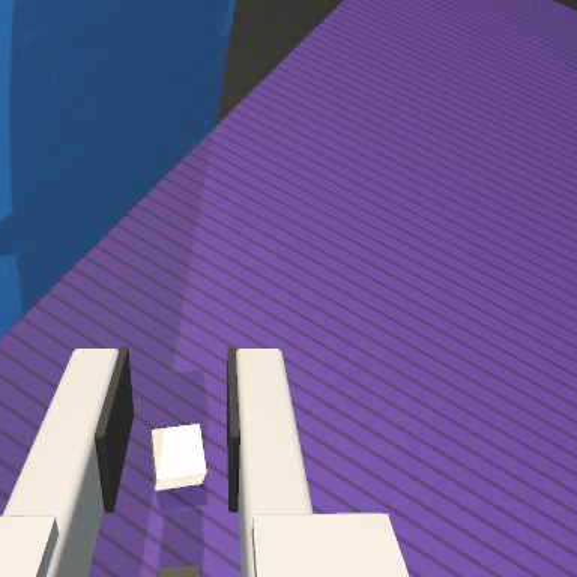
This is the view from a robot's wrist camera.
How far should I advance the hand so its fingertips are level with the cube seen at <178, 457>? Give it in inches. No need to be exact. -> 6 in
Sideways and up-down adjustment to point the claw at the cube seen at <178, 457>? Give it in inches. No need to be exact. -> left 1 in, down 7 in
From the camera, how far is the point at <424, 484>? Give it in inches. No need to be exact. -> 17 in
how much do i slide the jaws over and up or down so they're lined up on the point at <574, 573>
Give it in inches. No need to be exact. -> right 11 in, down 11 in
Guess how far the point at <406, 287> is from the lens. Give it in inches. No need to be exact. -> 21 in
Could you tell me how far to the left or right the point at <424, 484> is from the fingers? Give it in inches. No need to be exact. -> right 7 in
